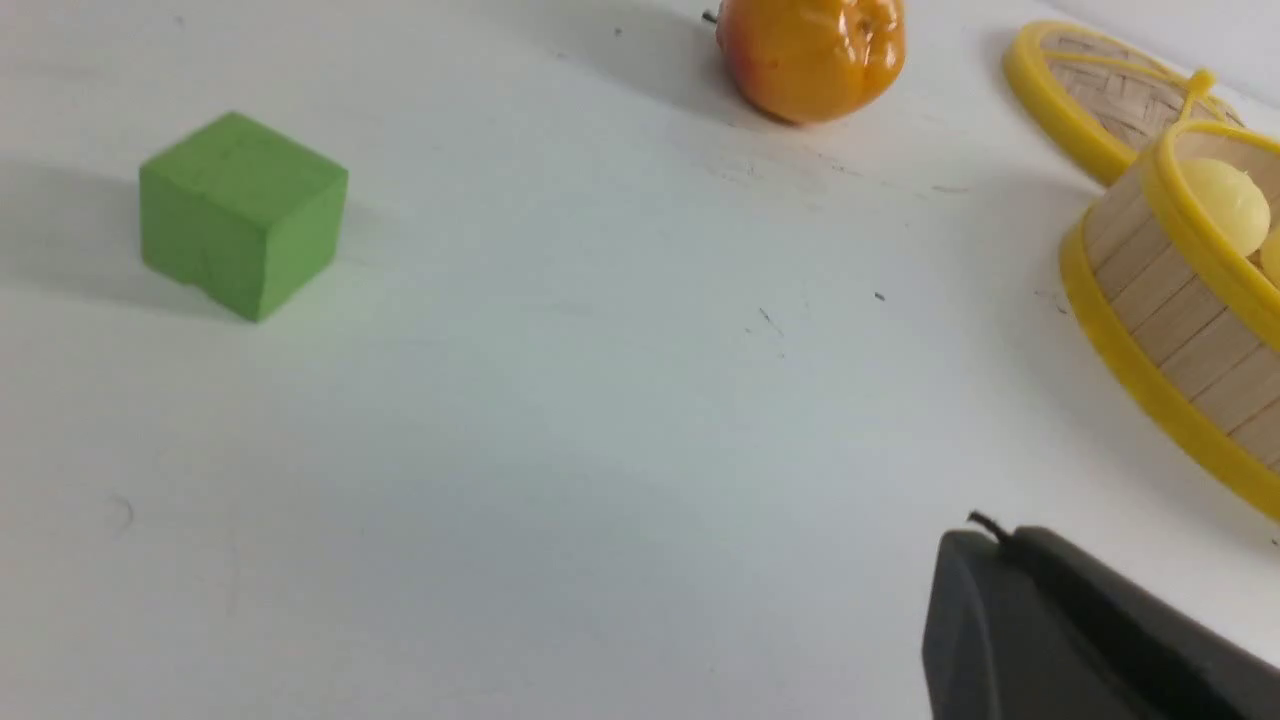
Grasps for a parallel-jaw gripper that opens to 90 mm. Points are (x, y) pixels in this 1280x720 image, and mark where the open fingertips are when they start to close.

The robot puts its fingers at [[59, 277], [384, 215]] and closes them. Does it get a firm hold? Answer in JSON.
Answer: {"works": true}

